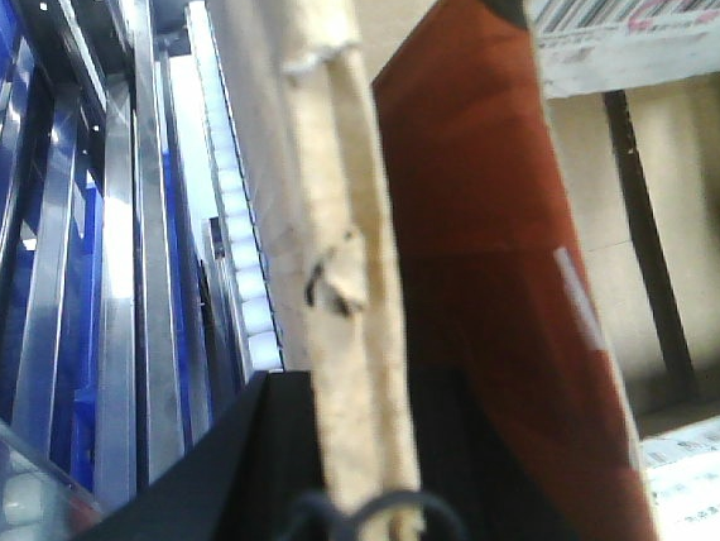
Query: What's the camera depth reading for the box wall located at (x=351, y=273) in cm? Leave out the unit.
Result: 7.2
Query: Depth comparison between pixel (x=144, y=281) and pixel (x=350, y=336): which is farther?
Result: pixel (x=144, y=281)
Query: Need to know how much deeper pixel (x=690, y=116) is than pixel (x=456, y=326). Report lengths in cm. Leave out the unit.
Result: 12.6
Query: Which is nearer in depth, pixel (x=302, y=20) or pixel (x=225, y=226)?
Result: pixel (x=302, y=20)
